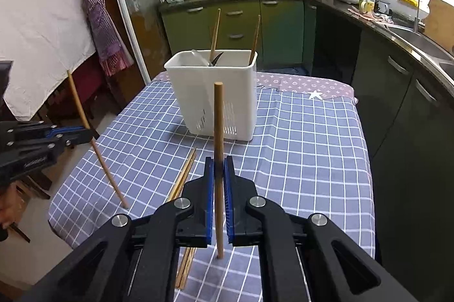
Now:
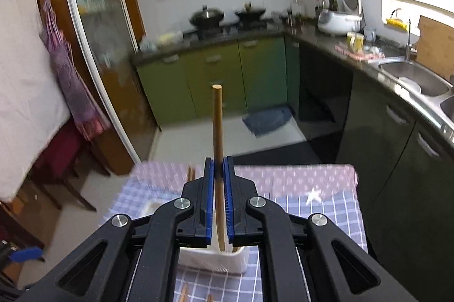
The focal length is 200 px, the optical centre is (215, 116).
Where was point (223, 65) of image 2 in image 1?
[244, 20]
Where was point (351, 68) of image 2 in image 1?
[361, 26]
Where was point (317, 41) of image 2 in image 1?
[334, 5]
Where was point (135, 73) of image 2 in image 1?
[160, 19]
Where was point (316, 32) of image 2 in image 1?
[334, 0]
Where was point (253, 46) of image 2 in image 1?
[274, 5]
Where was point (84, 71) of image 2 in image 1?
[115, 11]
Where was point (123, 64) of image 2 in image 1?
[149, 11]
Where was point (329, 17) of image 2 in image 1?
out of view
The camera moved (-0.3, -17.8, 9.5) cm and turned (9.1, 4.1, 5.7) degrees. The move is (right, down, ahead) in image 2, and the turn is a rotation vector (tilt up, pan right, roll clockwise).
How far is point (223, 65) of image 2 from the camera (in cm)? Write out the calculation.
Match in image 1: (244, 20)
Lens distortion: too large to triangulate
Depth: about 162.0 cm
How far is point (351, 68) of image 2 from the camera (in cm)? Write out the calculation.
Match in image 1: (361, 26)
Lens distortion: too large to triangulate
Depth: about 73.1 cm
